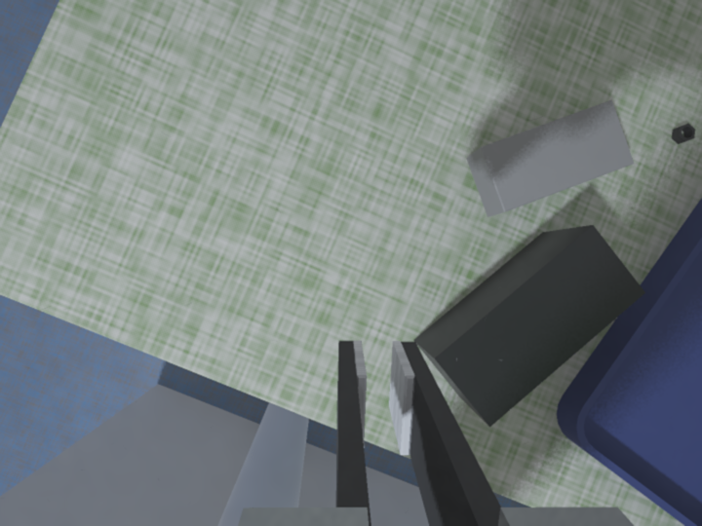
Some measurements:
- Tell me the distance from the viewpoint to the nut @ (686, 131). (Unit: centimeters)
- Roughly 28.7 cm from the viewpoint.
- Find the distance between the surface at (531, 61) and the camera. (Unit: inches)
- Its depth is about 11.1 in.
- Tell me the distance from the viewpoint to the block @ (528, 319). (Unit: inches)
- 8.9 in, roughly.
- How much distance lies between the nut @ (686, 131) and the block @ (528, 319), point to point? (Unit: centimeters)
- That's roughly 21.7 cm.
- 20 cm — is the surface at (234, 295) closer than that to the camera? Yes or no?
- no
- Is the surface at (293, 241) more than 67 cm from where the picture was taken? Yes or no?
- no
